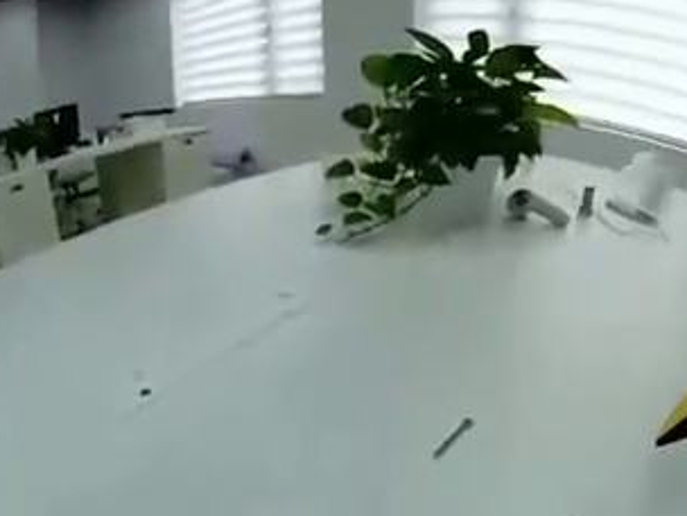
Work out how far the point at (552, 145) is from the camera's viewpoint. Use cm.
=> Roughly 219.4 cm.
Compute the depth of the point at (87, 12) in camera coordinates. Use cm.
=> Roughly 434.0 cm.
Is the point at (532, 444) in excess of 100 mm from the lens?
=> Yes.
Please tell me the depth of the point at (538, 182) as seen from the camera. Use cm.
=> Roughly 128.2 cm.
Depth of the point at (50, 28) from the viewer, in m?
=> Roughly 4.036 m.
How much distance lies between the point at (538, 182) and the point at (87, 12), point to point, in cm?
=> Roughly 527.2 cm.
